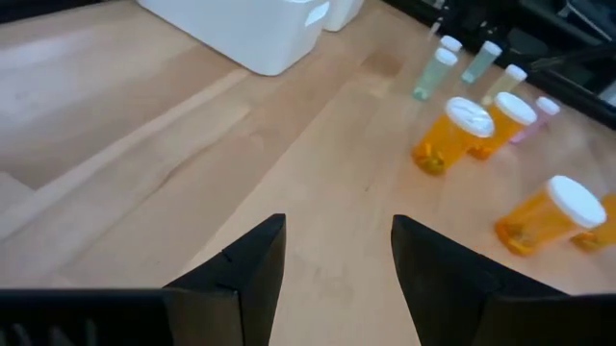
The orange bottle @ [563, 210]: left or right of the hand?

right

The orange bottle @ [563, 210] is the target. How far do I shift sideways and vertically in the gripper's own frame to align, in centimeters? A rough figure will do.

right 18 centimeters / down 5 centimeters

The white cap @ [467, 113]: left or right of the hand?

right

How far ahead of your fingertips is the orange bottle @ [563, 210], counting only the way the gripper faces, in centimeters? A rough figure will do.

11 centimeters

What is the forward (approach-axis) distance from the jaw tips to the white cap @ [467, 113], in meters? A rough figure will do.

0.17 meters

